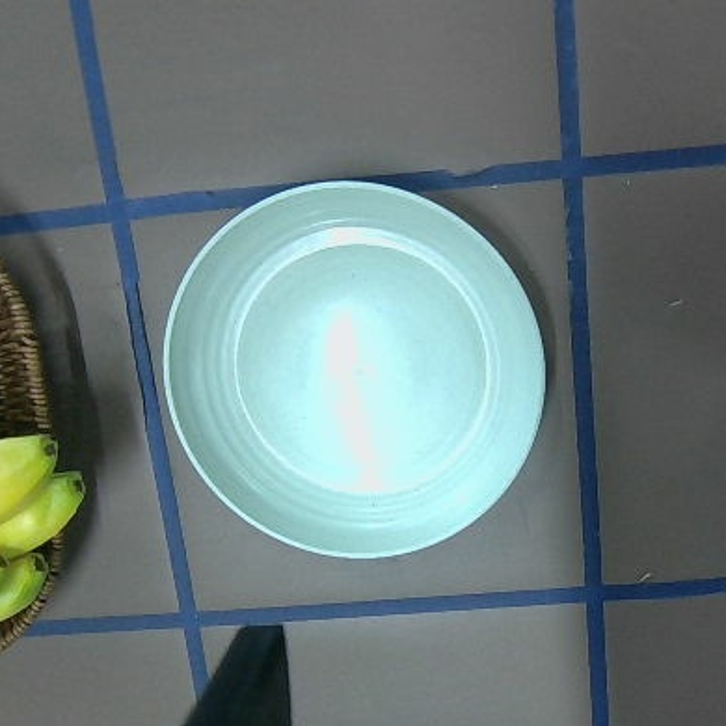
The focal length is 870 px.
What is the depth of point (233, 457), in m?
0.47
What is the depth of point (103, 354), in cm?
47.5
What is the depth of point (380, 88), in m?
0.44
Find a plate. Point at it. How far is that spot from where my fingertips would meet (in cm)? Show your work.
Where the fingertips would meet: at (549, 640), depth ~ 15.9 cm
Plate: at (356, 362), depth ~ 46.4 cm
Ahead = object depth - fingertip depth = 46.4 - 15.9 = 30.5 cm
Right of the fingertips ~ -8.1 cm
Down from the fingertips ~ -7.4 cm
Distance = sqrt(ahead**2 + right**2 + down**2) = sqrt(30.5**2 + (-8.1)**2 + (-7.4)**2) = 32.4 cm
